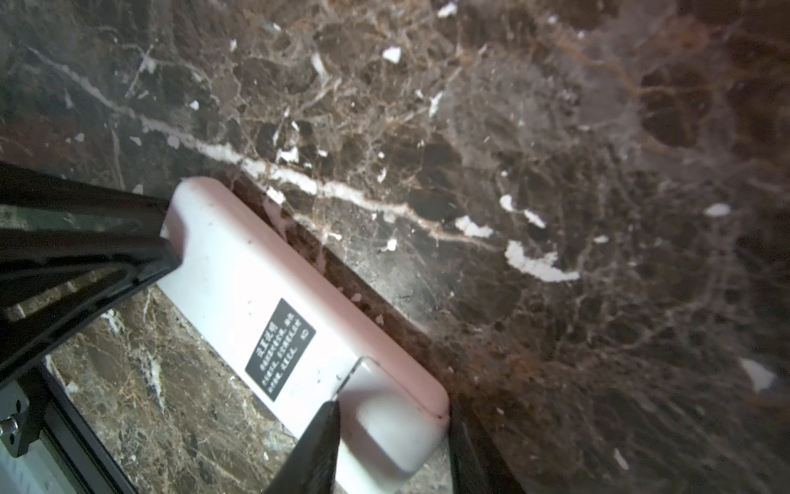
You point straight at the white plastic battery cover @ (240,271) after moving 5.4 centimeters left and 3.7 centimeters up.
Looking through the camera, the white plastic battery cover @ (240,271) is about 10.1 centimeters away.
